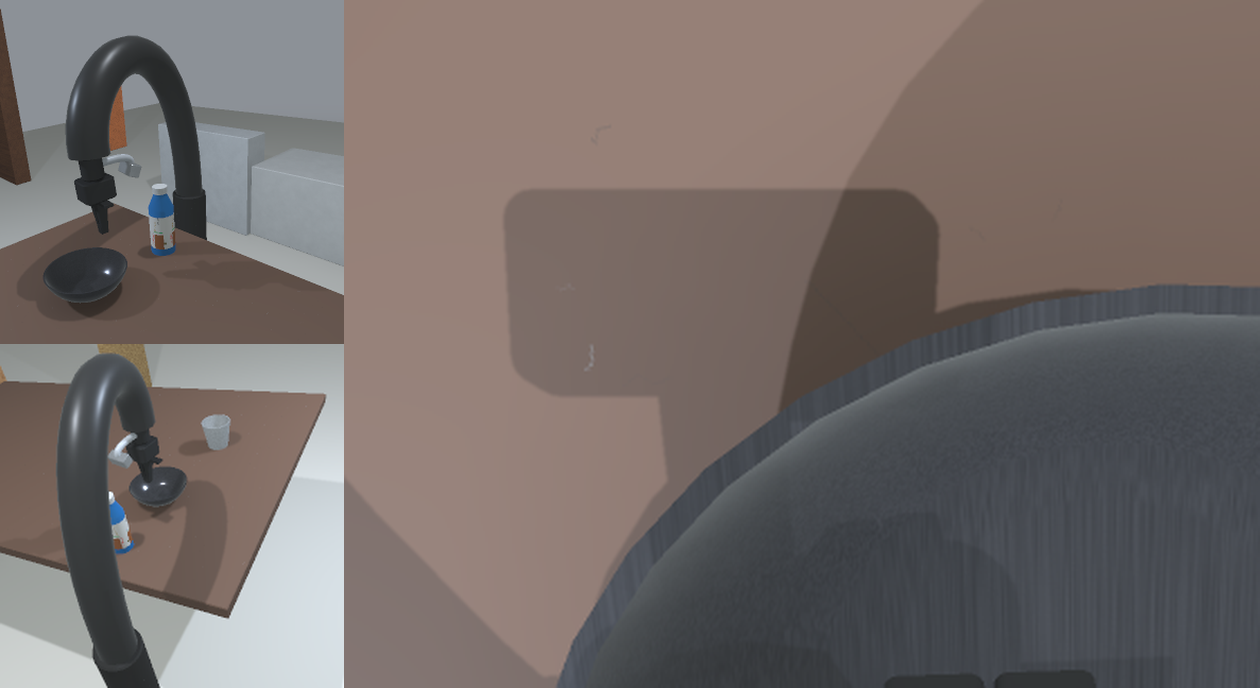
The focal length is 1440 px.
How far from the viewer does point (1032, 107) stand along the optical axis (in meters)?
0.180

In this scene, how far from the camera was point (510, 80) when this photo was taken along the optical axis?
182 mm

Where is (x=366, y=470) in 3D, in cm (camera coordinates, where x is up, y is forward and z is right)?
(-1.7, 20.0, -5.9)

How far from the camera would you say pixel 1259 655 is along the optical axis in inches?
7.86

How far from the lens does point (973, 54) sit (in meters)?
0.179

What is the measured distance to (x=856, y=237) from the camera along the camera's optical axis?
18.6cm

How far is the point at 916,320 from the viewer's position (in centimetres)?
19.0

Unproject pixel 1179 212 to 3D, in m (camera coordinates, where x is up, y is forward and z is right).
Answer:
(0.017, 0.184, 0.049)

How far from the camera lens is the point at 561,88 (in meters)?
0.182

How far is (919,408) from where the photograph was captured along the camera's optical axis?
0.558 ft

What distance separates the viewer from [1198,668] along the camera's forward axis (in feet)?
0.659
